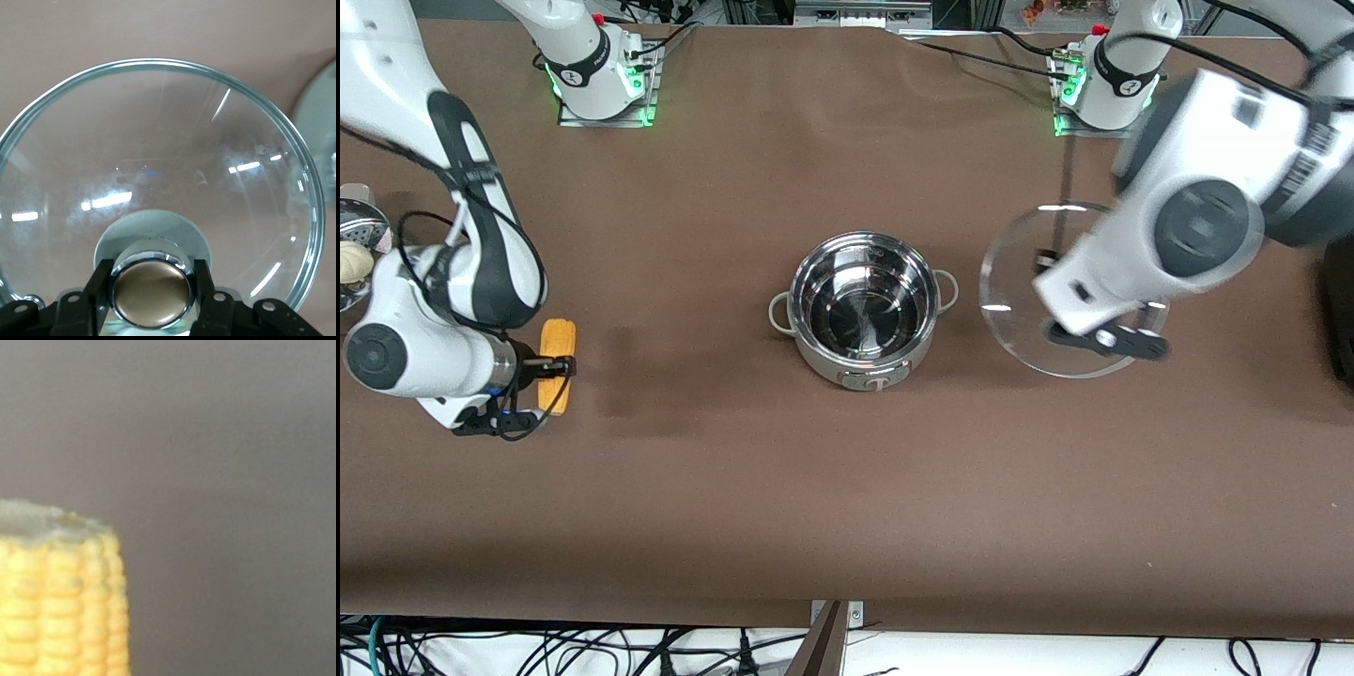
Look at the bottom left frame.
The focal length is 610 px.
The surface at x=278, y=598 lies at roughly 10 inches from the camera.
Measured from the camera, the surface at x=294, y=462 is 9 inches away.
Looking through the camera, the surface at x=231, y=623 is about 10 inches away.
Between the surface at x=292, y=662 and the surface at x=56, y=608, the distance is 7 inches.
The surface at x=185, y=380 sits 9 inches from the camera.
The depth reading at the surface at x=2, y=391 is 9 inches.
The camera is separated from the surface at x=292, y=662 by 10 inches.
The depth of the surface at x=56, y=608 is 4 inches.
